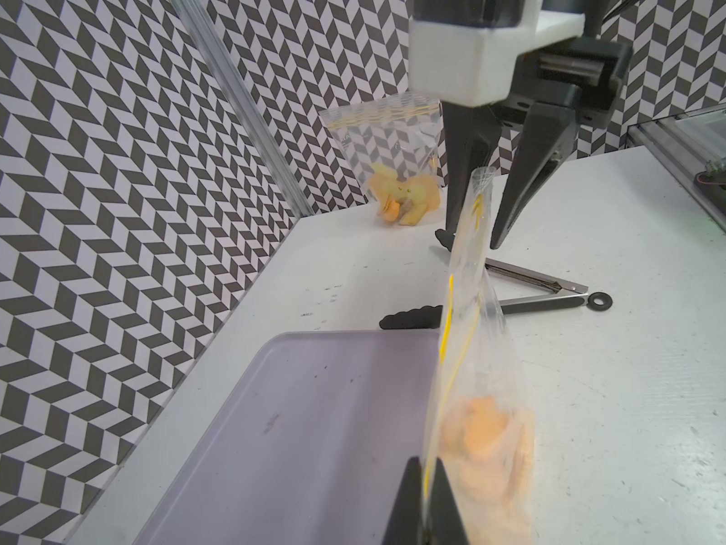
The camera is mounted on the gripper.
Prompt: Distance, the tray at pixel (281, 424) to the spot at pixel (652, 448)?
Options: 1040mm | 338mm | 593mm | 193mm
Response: 338mm

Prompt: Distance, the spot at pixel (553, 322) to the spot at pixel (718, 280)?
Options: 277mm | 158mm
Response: 158mm

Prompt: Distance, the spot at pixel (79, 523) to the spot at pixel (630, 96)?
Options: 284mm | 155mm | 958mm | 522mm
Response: 958mm

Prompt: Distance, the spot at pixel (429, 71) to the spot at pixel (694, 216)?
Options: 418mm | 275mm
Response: 418mm

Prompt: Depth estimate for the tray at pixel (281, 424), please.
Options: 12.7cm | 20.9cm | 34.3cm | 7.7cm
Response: 34.3cm

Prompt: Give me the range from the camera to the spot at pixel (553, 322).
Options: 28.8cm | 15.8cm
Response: 28.8cm

